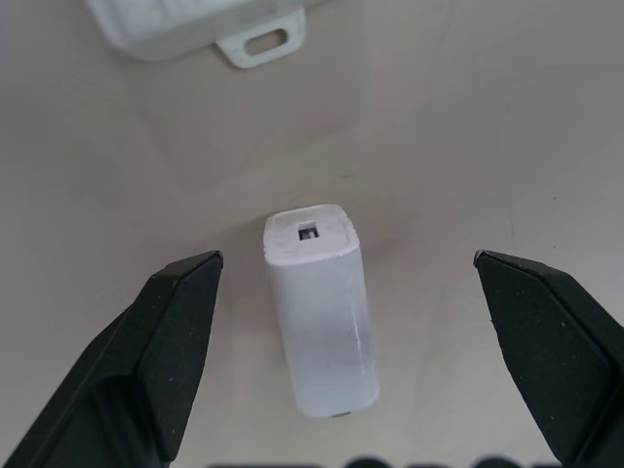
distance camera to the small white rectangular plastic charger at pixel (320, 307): 91 mm
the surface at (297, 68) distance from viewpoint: 99 mm
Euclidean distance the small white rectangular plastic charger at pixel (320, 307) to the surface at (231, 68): 63 mm
